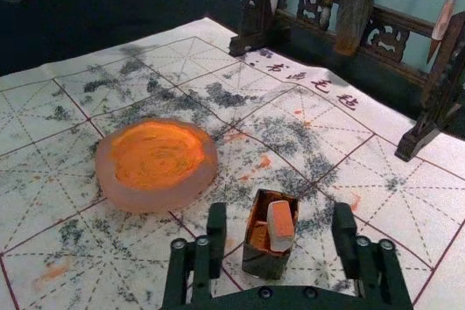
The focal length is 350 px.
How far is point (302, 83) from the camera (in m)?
0.39
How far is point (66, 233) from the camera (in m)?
0.23
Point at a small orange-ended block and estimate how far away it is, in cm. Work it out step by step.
Location: (280, 222)
Endpoints: (278, 200), (283, 250)
Apparent size = sqrt((283 - 278)**2 + (250 - 200)**2) = 50 px
True size ~ 2.5 cm
Depth = focal length * true size / apparent size = 350 * 2.5 / 50 = 17.5 cm
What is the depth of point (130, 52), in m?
0.45
